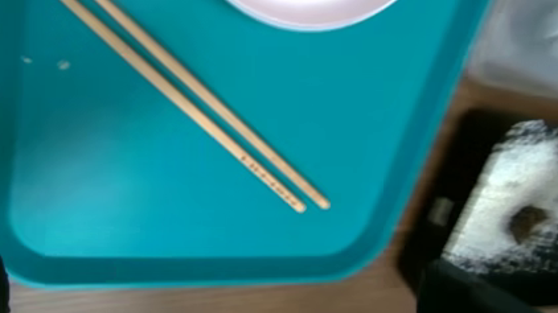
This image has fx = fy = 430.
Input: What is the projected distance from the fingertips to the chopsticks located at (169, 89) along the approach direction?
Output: 6.8 inches from the fingertips.
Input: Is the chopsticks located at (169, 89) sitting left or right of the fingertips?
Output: Going by the photo, left.
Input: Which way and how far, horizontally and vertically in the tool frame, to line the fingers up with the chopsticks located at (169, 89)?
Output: It's 1.1 inches to the left and 0.9 inches down.
